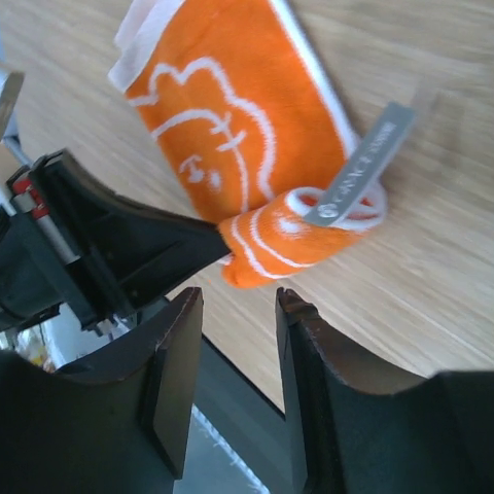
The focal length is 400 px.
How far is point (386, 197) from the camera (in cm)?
20.1
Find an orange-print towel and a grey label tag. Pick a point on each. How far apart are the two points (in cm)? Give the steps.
Orange-print towel: pixel (224, 79), depth ≈ 23.2 cm
Grey label tag: pixel (373, 154), depth ≈ 17.0 cm
Difference across the image ≈ 8.7 cm
Depth difference = 23.2 − 17.0 = 6.2 cm
Straight-line distance = √(difference across the image² + depth difference²) = √(8.7² + 6.2²) = 10.7 cm
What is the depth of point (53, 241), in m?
0.212
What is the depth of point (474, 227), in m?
0.176
